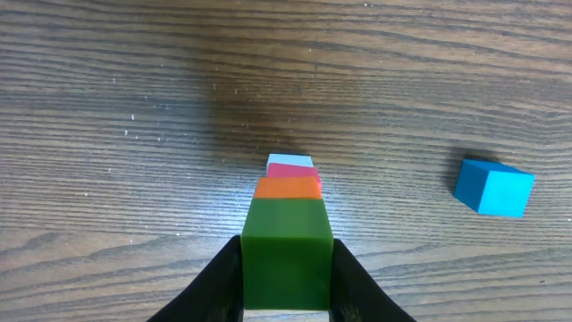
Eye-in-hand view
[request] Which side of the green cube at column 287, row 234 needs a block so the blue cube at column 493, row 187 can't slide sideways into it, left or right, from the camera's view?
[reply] Right.
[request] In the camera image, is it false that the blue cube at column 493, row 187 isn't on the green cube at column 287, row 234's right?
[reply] Yes.
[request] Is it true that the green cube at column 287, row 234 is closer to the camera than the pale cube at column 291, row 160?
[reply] Yes.
